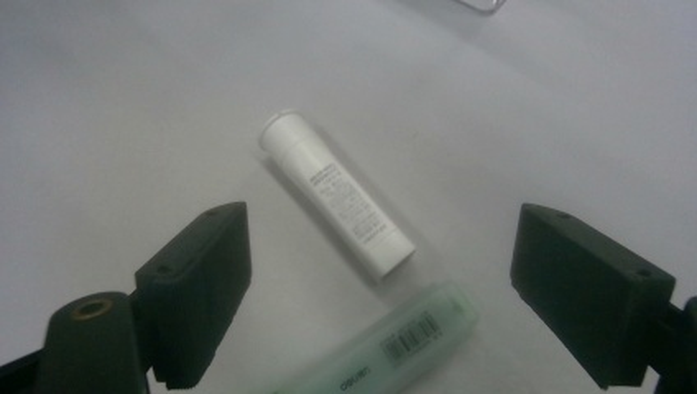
> Is the tube at <337, 192> narrow enough to fit between gripper fingers opened all the way to 0.03 m?
Options: No | Yes
Yes
> If the highlighter at <395, 340> marks the destination, how far should the tube at <337, 192> travel left/right, up/down and forward/back as the camera sees it?
Options: right by 0.022 m; up by 0.056 m; back by 0.019 m | right by 0.022 m; down by 0.056 m; back by 0.019 m | left by 0.022 m; up by 0.056 m; back by 0.019 m | left by 0.022 m; down by 0.056 m; back by 0.019 m
right by 0.022 m; down by 0.056 m; back by 0.019 m
